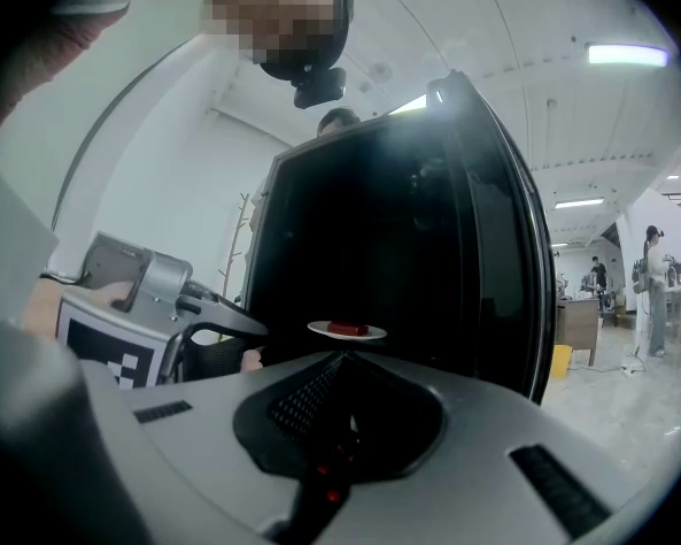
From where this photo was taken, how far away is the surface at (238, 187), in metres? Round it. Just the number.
1.67
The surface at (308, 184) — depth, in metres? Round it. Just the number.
0.35
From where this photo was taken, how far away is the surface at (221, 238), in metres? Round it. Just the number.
1.57
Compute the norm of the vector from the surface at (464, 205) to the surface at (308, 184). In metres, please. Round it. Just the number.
0.31
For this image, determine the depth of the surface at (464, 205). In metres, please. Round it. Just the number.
0.15
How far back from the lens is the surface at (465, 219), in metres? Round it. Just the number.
0.15
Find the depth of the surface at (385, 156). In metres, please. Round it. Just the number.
0.26
